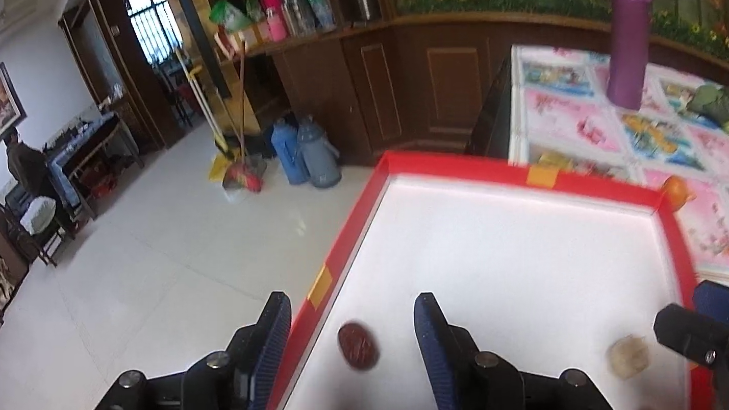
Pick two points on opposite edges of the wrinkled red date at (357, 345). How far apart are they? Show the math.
True span ≈ 2.0 cm
Edges: (341, 352), (374, 339)
Apparent span = √((374 - 341)² + (352 - 339)²) = 35 px
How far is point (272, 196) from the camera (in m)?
1.734
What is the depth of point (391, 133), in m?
1.544
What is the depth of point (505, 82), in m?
0.412
